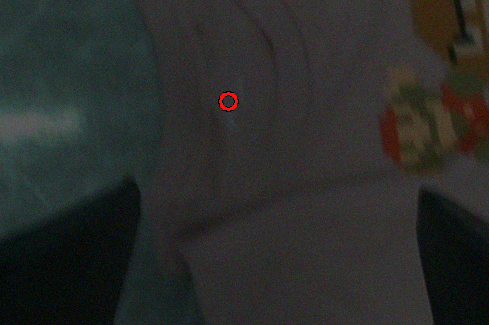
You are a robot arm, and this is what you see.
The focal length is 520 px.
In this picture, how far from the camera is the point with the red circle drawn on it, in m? It's roughly 0.317 metres from the lens.
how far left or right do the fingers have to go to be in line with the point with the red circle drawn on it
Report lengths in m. It comes to 0.038 metres to the left.
